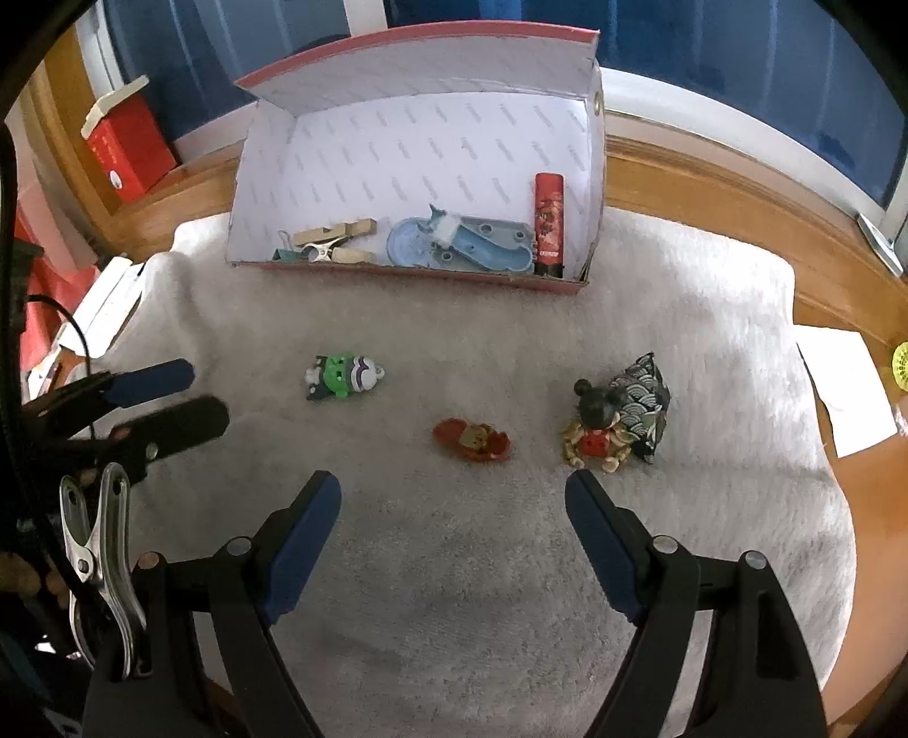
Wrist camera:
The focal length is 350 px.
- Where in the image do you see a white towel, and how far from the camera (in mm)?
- x=709, y=340, 186 millimetres
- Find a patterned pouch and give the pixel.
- x=647, y=406
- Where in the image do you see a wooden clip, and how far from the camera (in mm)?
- x=335, y=233, 243 millimetres
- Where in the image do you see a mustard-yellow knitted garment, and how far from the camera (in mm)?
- Mustard-yellow knitted garment not visible.
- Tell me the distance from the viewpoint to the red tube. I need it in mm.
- 207 millimetres.
